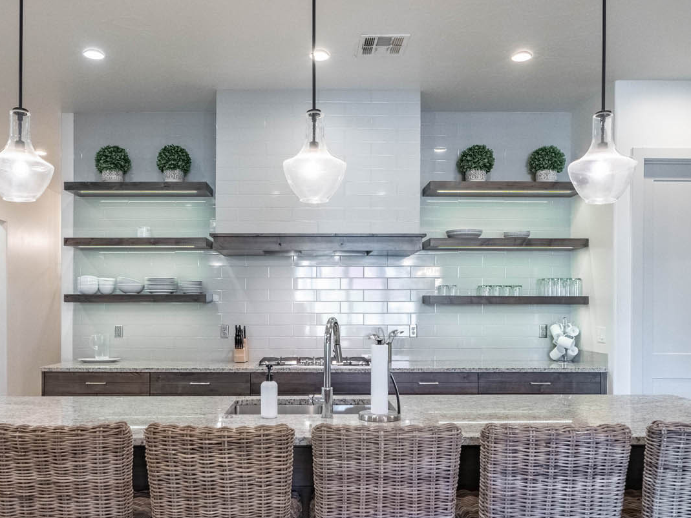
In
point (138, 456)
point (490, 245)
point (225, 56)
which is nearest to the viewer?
point (138, 456)

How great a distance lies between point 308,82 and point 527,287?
7.54 ft

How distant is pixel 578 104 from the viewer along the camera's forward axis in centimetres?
465

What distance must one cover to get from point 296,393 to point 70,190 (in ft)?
7.48

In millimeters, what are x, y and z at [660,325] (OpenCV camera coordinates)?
(2128, 466, 4169)

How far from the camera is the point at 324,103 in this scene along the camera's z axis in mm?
4314

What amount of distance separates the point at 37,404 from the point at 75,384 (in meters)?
1.59

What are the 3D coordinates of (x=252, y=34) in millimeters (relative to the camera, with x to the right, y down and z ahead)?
(-522, -1230, 3388)

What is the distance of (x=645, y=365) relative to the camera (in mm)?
4129

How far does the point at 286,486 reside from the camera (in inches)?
67.2

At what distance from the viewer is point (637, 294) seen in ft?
13.5

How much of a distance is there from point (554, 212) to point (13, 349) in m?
5.58

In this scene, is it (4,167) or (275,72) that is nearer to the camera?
(4,167)

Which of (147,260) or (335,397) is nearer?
(335,397)

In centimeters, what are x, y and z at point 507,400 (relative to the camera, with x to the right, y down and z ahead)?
(75, 67, 280)

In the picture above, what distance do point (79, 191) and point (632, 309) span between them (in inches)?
158

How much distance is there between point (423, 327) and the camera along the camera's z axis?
469 cm

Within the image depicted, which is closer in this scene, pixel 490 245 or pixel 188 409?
pixel 188 409

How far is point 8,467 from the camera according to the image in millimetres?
1625

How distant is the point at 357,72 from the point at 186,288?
1997 millimetres

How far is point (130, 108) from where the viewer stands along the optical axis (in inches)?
180

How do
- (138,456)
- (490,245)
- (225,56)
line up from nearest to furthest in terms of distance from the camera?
(138,456), (225,56), (490,245)

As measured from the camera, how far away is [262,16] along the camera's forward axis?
10.4ft
